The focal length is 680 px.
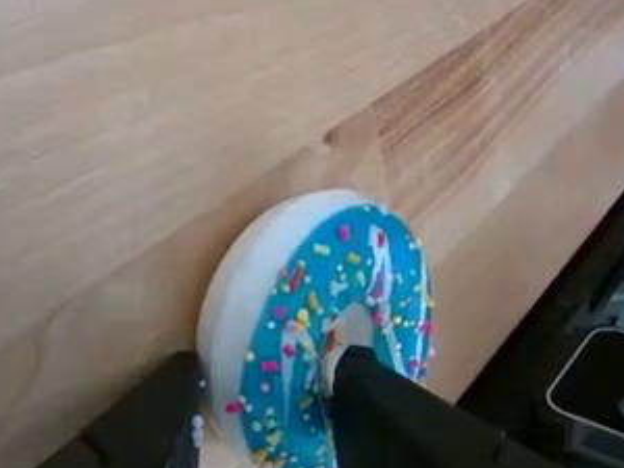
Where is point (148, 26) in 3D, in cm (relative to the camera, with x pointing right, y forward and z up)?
(-2.1, 8.7, 2.7)

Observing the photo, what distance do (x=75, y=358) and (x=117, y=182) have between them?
0.024 meters

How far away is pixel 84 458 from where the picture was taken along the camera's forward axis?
0.063m

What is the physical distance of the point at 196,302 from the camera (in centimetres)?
10.0

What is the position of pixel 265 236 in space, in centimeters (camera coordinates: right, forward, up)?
(-0.7, 9.7, 0.0)

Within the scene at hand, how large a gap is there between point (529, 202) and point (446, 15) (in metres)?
0.074

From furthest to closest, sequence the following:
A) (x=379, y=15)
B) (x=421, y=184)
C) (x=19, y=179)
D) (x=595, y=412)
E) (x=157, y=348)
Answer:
1. (x=595, y=412)
2. (x=421, y=184)
3. (x=379, y=15)
4. (x=157, y=348)
5. (x=19, y=179)

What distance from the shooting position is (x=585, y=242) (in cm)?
25.9

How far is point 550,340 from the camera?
0.716 feet

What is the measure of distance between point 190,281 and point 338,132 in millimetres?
43

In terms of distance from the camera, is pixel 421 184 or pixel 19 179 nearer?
pixel 19 179

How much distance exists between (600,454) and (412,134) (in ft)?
0.328

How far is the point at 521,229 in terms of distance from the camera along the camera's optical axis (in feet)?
0.669

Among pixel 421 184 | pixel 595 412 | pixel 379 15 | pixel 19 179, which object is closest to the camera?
pixel 19 179

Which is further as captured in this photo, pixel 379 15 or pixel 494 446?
pixel 379 15

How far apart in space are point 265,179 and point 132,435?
0.052m

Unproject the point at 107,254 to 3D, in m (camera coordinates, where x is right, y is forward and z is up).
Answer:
(-0.027, 0.085, -0.003)

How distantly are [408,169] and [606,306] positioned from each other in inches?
5.43

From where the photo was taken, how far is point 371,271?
0.104 metres

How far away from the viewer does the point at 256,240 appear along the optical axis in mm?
98

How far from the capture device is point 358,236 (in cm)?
10.2

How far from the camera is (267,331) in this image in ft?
0.297

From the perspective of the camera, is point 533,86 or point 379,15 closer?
point 379,15
